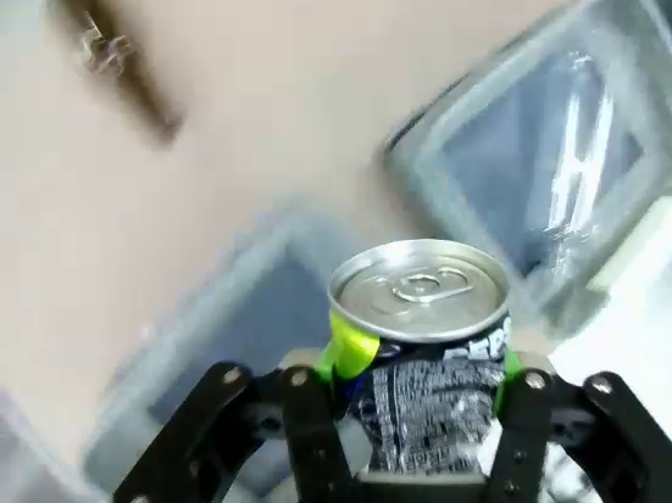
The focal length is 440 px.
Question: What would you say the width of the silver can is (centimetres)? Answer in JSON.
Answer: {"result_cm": 5.0}

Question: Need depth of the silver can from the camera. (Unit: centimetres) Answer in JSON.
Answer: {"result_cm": 12.3}

